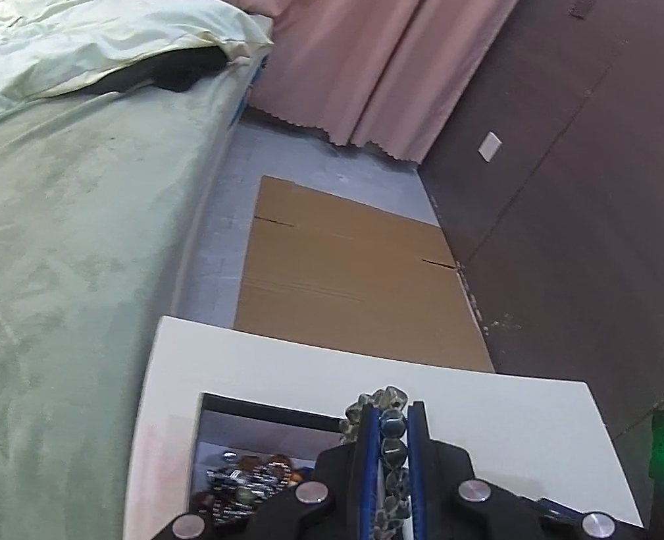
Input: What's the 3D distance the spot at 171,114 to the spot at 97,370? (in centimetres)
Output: Around 41.2 cm.
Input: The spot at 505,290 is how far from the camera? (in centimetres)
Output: Around 107.9 cm.
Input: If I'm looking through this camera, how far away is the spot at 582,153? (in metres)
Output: Around 0.884 m.
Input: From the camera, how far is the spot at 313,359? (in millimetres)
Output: Around 303 mm.
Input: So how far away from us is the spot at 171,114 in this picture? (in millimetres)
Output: Around 522 mm.
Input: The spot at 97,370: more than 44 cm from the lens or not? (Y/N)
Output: N.
